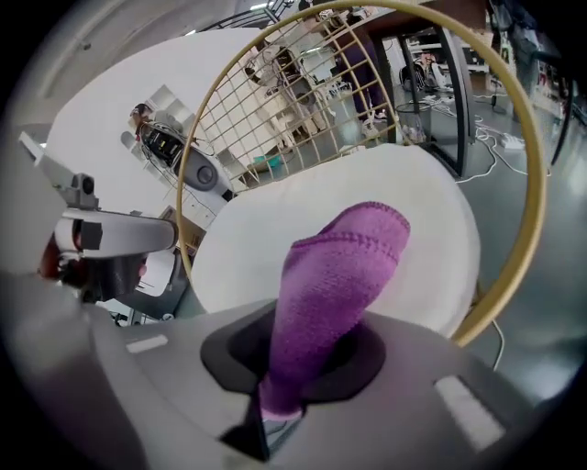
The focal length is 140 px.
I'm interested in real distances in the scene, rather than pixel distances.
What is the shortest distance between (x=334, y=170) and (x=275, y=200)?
0.394 feet

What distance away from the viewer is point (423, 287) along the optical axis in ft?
0.228

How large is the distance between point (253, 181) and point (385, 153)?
6.381ft

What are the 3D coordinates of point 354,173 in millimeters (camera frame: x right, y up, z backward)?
(76, 80, -171)

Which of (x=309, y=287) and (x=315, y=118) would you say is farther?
(x=315, y=118)

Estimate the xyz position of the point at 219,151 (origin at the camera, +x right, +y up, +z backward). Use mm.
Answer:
(-871, 919, -1303)

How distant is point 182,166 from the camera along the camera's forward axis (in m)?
0.273

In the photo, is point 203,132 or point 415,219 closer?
point 415,219

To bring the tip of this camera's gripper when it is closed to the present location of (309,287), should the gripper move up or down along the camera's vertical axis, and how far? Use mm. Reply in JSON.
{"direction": "up", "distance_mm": 25}

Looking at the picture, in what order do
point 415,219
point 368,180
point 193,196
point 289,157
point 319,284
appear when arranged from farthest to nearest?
point 289,157 > point 193,196 > point 368,180 > point 415,219 > point 319,284

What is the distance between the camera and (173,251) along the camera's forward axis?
150.1 centimetres

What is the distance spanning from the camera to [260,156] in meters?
1.934

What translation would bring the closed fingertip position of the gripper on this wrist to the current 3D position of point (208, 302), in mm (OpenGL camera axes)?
(-135, -58, -80)

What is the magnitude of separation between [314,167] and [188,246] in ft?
6.401

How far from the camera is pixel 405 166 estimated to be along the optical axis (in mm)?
117

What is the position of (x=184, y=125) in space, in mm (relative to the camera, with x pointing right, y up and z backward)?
(-1446, 1385, -1215)

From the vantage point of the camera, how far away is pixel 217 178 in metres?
1.079

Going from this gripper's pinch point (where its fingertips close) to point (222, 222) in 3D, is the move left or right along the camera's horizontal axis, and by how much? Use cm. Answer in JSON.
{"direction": "left", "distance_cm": 16.1}

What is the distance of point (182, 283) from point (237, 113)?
227.5cm

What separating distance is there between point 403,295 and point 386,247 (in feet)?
0.149

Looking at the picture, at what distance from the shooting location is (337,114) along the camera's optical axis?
1.792m

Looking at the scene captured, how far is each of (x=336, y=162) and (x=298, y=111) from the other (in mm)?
1922

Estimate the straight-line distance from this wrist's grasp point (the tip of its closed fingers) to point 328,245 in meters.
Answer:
0.065

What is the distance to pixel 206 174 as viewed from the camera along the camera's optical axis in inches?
41.84

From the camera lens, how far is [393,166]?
0.428ft

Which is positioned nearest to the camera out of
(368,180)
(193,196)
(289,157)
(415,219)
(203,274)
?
(415,219)

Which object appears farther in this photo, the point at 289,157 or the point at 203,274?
the point at 289,157
